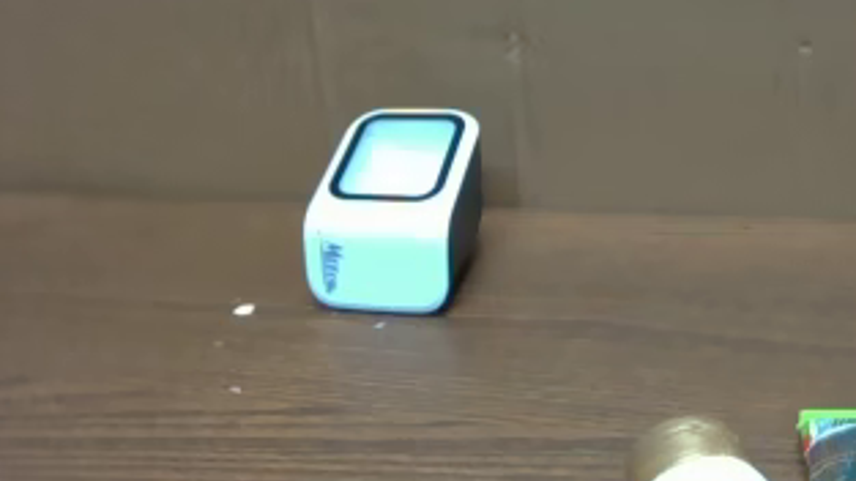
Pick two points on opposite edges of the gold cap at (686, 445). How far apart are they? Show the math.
Actual size: about 4.1 cm
Edges: (627, 470), (725, 429)
Size in the image = sqrt((725 - 627)^2 + (470 - 429)^2) = 106 px
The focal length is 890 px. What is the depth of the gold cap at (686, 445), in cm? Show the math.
Depth = focal length * actual size / size in the image = 890 * 4.1 / 106 = 34.4 cm
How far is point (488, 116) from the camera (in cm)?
65.2
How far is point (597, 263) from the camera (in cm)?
57.5
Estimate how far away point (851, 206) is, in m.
0.606
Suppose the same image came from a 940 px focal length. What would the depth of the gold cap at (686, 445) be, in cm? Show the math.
Depth = focal length * actual size / size in the image = 940 * 4.1 / 106 = 36.4 cm
